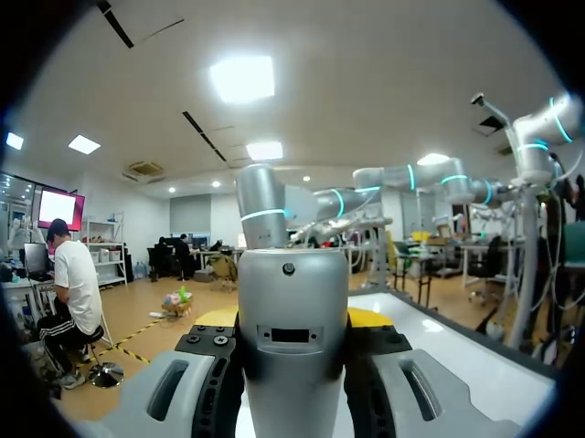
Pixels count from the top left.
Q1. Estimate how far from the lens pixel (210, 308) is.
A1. 250.0 cm

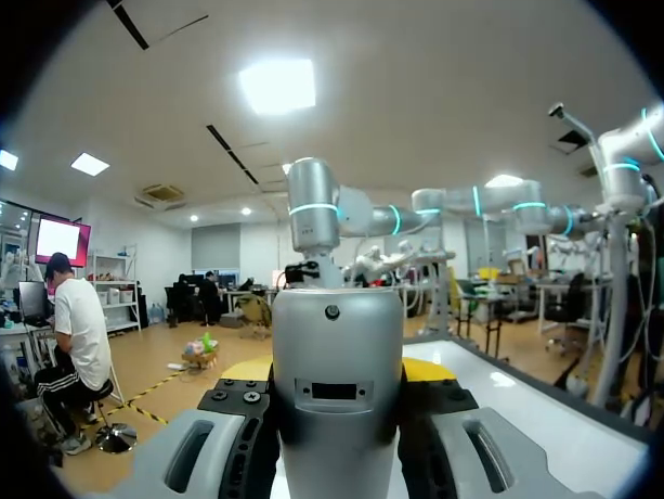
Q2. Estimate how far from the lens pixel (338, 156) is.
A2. 300.9 cm

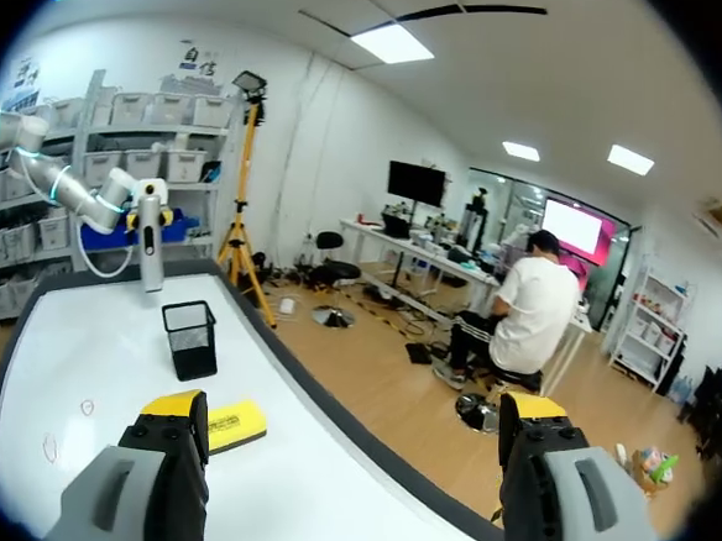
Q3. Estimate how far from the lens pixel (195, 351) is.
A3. 30.9 cm

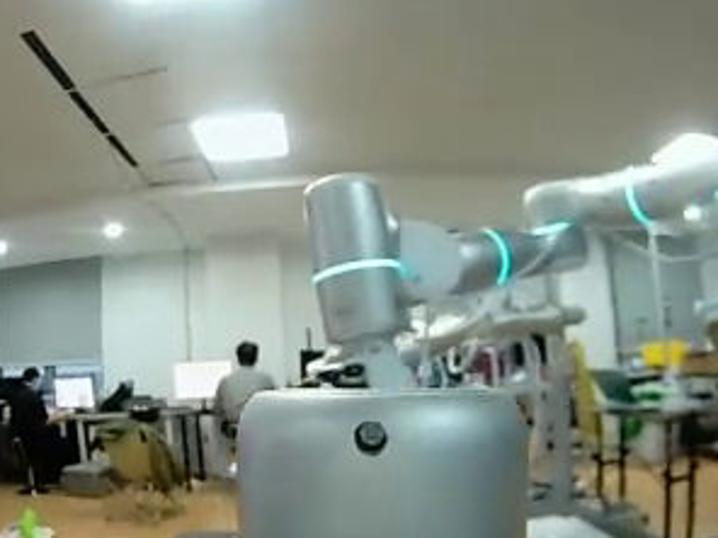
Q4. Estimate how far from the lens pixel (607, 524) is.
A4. 61.5 cm

